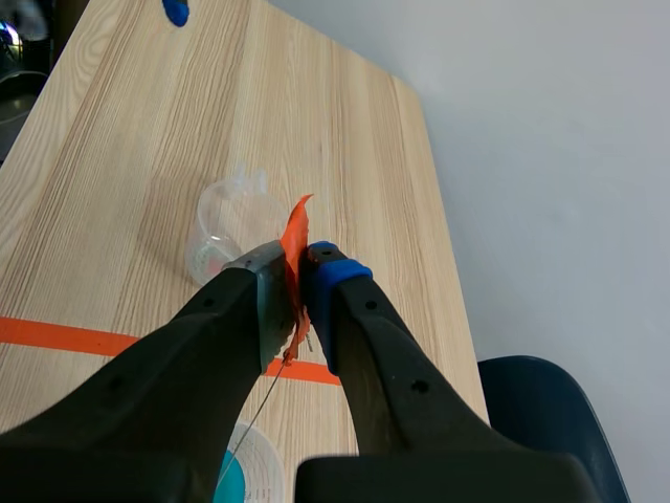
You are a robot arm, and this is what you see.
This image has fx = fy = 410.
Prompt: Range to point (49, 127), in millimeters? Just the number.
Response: 413

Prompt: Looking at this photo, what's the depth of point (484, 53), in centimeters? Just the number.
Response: 78.0

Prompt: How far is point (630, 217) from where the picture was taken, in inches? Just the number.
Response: 31.8

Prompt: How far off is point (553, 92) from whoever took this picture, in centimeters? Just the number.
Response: 76.2

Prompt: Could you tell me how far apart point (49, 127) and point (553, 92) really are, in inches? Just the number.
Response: 31.4

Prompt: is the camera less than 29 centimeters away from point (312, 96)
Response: Nope.

